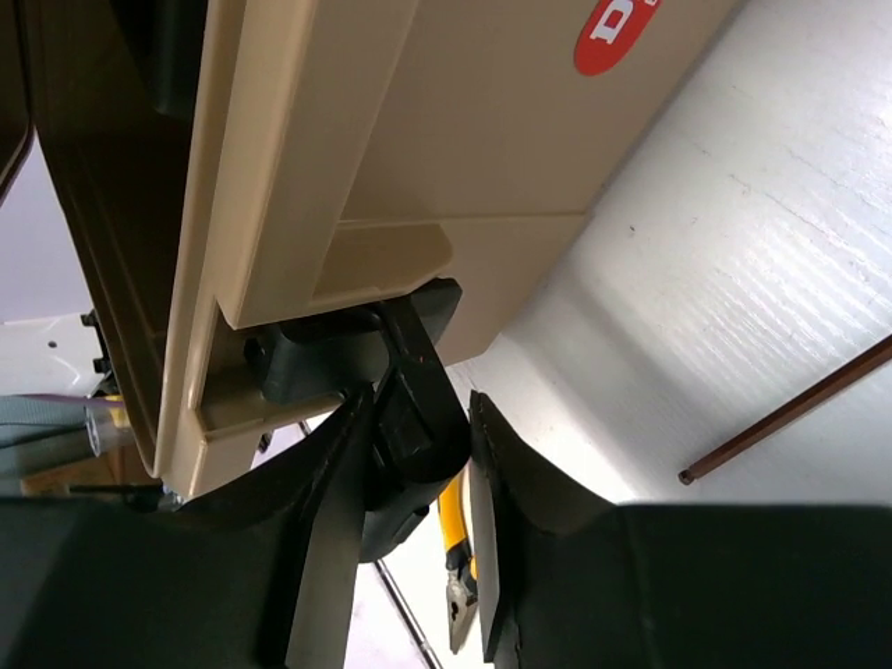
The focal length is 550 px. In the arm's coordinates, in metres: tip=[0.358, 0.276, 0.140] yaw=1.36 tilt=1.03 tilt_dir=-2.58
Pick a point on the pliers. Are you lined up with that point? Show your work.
Pliers: pixel (460, 558)
Spot straight below the gripper: (657, 341)
Error right in the image ≈ -0.115 m
Error up in the image ≈ -0.163 m
Image right, in the arm's axes = (cos(yaw), sin(yaw)) = (cos(1.36), sin(1.36)) = (0.209, 0.978)
Image up, in the arm's axes = (-sin(yaw), cos(yaw)) = (-0.978, 0.209)
Move = error right × image right + error up × image up = -0.115 × (0.209, 0.978) + (-0.163) × (-0.978, 0.209) = (0.135, -0.147) m
Target = tip + move = (0.358, 0.276) + (0.135, -0.147) = (0.493, 0.129) m
Distance to move = √(0.135² + (-0.147)²) = 0.200 m
Lined up (within 0.02 m)? 0.200 ≥ 0.02, so no
